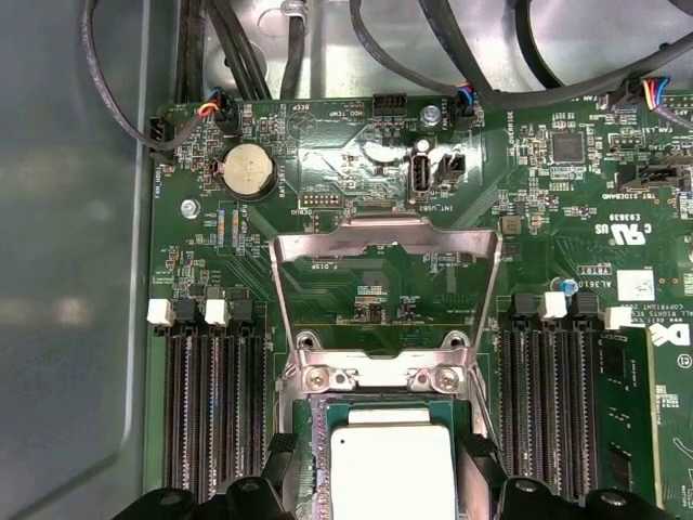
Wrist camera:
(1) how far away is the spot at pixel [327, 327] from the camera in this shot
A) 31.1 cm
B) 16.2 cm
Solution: B)
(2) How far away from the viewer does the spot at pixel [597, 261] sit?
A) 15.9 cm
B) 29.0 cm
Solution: A)
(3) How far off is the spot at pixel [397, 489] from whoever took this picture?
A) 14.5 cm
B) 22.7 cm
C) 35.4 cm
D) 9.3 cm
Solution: A)
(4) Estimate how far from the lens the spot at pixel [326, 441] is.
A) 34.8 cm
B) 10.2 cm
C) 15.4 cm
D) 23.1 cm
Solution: C)
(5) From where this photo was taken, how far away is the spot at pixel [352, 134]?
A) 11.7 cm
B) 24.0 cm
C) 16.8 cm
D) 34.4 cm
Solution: C)
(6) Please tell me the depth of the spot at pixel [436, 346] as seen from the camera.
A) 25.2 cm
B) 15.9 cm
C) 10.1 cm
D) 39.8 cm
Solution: B)
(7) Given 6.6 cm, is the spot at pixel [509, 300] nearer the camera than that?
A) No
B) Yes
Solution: A)
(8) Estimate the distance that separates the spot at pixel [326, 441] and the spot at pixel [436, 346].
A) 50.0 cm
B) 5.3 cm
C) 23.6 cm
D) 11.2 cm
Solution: B)
